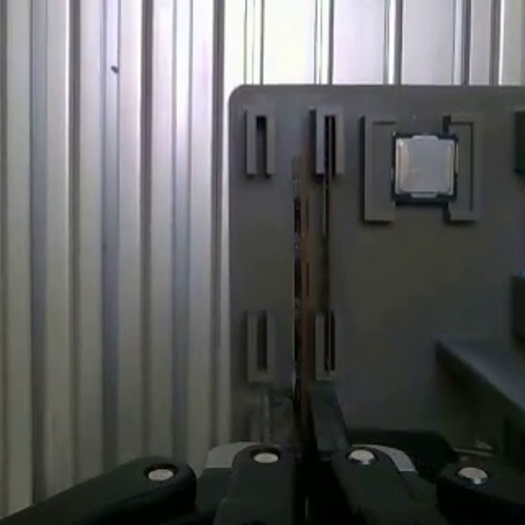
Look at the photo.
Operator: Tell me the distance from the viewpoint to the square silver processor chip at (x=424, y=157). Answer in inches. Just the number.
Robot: 13.6
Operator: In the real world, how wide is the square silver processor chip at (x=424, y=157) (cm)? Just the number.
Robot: 3.3
